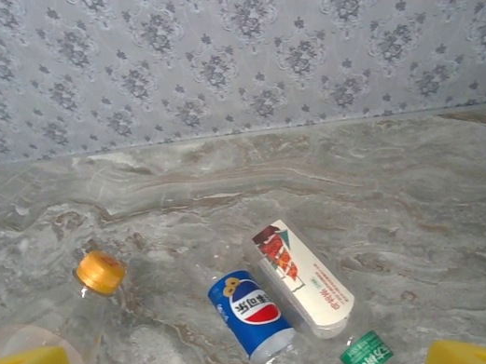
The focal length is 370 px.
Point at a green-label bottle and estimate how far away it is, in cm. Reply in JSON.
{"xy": [371, 358], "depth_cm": 31.1}
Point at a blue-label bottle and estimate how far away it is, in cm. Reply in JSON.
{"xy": [249, 314], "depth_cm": 33.9}
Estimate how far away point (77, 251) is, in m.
0.497
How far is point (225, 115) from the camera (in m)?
0.556
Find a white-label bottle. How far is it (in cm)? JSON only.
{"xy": [303, 278], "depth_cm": 34.4}
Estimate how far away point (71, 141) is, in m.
0.608
